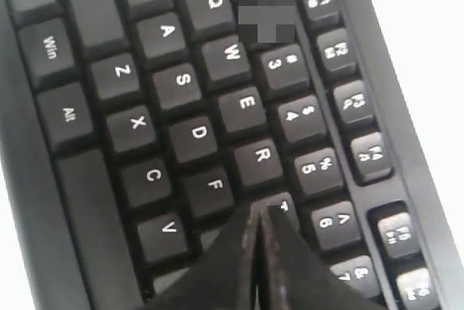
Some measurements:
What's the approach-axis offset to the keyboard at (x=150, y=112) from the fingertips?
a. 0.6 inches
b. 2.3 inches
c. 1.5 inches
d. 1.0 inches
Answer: c
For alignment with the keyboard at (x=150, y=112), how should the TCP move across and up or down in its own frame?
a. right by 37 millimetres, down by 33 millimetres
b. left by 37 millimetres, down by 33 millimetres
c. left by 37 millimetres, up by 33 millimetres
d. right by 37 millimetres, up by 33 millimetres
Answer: c
